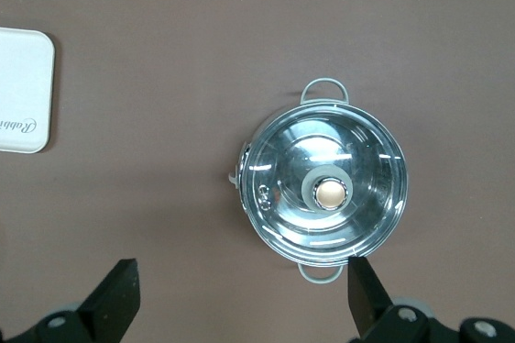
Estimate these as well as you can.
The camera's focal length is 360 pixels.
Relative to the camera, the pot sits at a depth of 463 mm.
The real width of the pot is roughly 251 mm.
